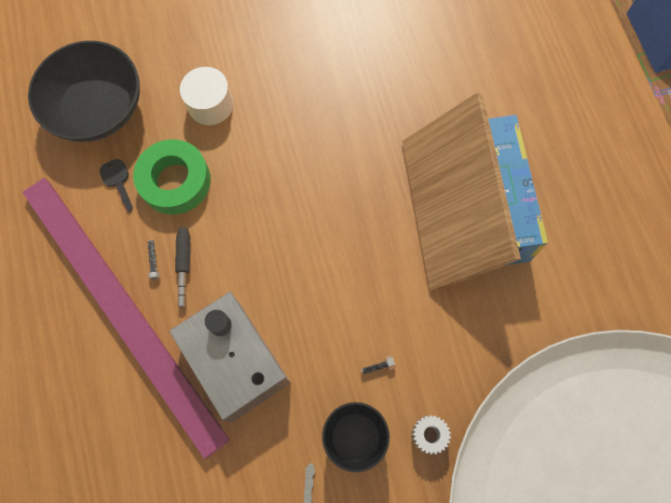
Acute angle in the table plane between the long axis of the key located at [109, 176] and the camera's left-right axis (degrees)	64 degrees
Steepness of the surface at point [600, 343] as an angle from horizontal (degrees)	30 degrees
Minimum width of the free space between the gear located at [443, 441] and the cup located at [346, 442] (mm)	20 millimetres
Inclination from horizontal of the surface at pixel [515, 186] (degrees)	0 degrees
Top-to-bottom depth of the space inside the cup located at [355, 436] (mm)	38 millimetres
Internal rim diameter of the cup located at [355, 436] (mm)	45 millimetres
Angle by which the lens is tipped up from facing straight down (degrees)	17 degrees
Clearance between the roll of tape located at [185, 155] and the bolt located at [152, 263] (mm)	26 millimetres
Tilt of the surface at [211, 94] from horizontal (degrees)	0 degrees
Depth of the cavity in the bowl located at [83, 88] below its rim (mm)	26 millimetres
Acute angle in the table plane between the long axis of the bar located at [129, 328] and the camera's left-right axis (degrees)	52 degrees
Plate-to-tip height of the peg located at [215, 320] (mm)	18 millimetres
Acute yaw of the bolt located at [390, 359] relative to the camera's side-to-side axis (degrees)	17 degrees
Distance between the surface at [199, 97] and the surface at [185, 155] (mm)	52 millimetres
